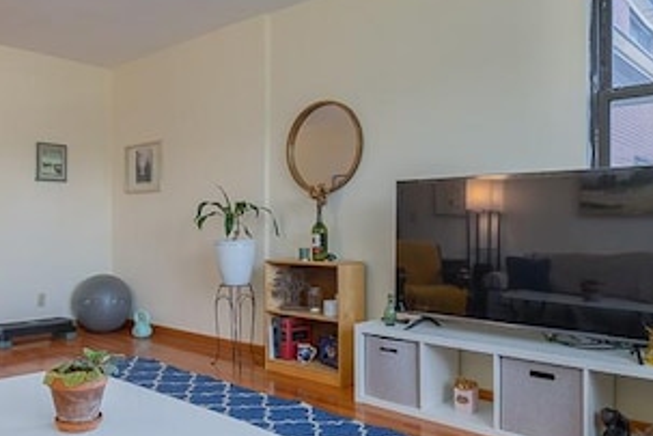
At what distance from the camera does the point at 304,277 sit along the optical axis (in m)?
3.93

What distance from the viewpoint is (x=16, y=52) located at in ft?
14.7

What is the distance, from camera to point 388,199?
359cm

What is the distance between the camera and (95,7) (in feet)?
12.4

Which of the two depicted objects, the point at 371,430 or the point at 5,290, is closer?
the point at 371,430

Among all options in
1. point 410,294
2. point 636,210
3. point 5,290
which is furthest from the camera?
point 5,290

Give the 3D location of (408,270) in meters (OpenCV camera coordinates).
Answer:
(0.41, 0.29, 3.26)

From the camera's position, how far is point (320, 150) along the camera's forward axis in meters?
3.88

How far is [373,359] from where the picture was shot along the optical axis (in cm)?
315

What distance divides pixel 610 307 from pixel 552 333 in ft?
1.21

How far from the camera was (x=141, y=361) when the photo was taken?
379cm

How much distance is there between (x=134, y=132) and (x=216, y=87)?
108cm

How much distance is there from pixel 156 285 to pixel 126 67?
6.65ft

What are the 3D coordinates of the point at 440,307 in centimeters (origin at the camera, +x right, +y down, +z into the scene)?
(56, 47, 314)

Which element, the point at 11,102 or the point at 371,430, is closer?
the point at 371,430

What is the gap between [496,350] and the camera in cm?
273

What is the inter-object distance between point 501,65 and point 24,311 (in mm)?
4013

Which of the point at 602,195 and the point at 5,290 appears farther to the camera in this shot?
the point at 5,290

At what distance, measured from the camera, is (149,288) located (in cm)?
486

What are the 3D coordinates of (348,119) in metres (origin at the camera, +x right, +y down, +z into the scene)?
(0.10, -0.61, 3.74)

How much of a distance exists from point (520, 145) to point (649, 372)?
47.5 inches

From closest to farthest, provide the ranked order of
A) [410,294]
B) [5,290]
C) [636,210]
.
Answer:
[636,210], [410,294], [5,290]

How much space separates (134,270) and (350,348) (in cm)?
239
